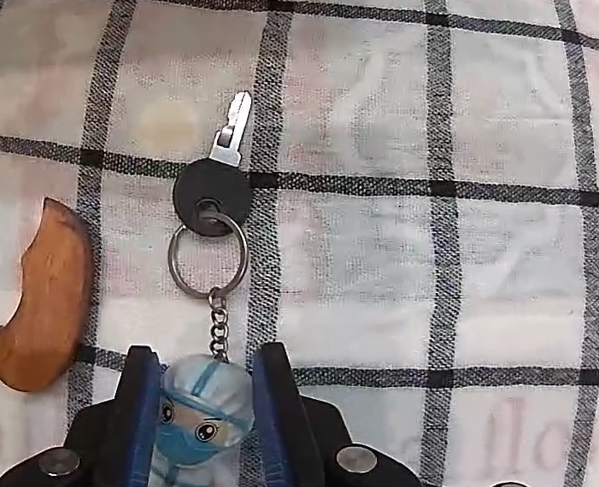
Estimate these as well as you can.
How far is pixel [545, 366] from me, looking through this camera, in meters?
0.15 m from the camera.

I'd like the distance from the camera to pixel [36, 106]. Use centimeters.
That's 15 cm.

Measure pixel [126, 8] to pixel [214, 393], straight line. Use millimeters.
That's roughly 124 mm.

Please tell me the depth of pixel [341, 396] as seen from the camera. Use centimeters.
Estimated at 14 cm.

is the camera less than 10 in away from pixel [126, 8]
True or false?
true

